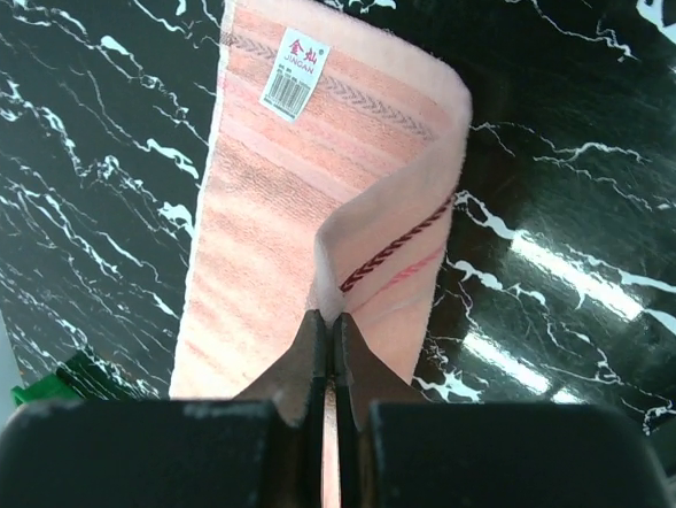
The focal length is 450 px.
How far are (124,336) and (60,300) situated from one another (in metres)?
0.12

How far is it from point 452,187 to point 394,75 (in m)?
0.06

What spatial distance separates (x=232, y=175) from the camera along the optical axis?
0.31m

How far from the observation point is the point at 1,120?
438 millimetres

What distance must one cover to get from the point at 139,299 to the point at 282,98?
30.5 centimetres

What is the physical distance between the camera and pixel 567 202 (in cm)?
21.4

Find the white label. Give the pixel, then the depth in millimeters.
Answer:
(297, 68), 250 millimeters

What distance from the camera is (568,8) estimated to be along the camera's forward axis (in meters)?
0.18

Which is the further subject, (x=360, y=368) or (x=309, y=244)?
(x=309, y=244)

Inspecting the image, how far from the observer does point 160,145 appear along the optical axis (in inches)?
13.32

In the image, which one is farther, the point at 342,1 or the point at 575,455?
the point at 342,1

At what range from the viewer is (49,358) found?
71.5 cm

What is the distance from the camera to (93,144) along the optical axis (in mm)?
381

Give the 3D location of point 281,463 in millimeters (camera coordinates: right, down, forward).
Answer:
(-6, 22, 47)

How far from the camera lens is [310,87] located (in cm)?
25.2

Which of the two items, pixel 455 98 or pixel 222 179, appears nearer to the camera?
pixel 455 98

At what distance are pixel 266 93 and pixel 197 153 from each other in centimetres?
8.3

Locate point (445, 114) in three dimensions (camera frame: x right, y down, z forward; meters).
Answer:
(0.053, -0.068, 0.221)
